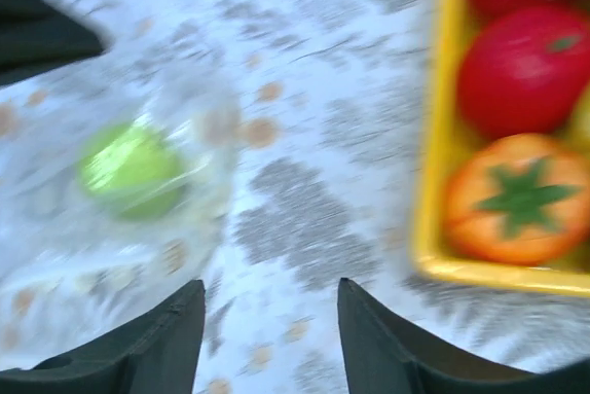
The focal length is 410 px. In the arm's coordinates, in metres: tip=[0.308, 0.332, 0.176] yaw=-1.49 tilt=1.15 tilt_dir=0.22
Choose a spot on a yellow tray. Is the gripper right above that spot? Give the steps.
Yellow tray: pixel (575, 275)
Where the gripper would land: (339, 315)
Error right in the image: about 0.130 m
Error up in the image: about 0.013 m
Image right, in the arm's axes = (cos(yaw), sin(yaw)) = (cos(-1.49), sin(-1.49)) = (0.081, -0.997)
Image up, in the arm's axes = (-sin(yaw), cos(yaw)) = (0.997, 0.081)
Move = error right * image right + error up * image up = 0.130 * (0.081, -0.997) + 0.013 * (0.997, 0.081) = (0.023, -0.129) m
Goal = tip + move = (0.308, 0.332) + (0.023, -0.129) = (0.331, 0.203) m
Distance to move = sqrt(0.023^2 + (-0.129)^2) = 0.131 m
Lined up (within 0.02 m)? 0.131 >= 0.02, so no
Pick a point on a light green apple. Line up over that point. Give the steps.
Light green apple: pixel (126, 162)
Where the gripper would land: (339, 315)
Error right in the image: about -0.144 m
Error up in the image: about 0.112 m
Image right, in the arm's axes = (cos(yaw), sin(yaw)) = (cos(-1.49), sin(-1.49)) = (0.081, -0.997)
Image up, in the arm's axes = (-sin(yaw), cos(yaw)) = (0.997, 0.081)
Move = error right * image right + error up * image up = -0.144 * (0.081, -0.997) + 0.112 * (0.997, 0.081) = (0.100, 0.153) m
Goal = tip + move = (0.308, 0.332) + (0.100, 0.153) = (0.408, 0.485) m
Distance to move = sqrt(0.100^2 + 0.153^2) = 0.183 m
Lined up before moving (within 0.02 m)? 0.183 >= 0.02, so no
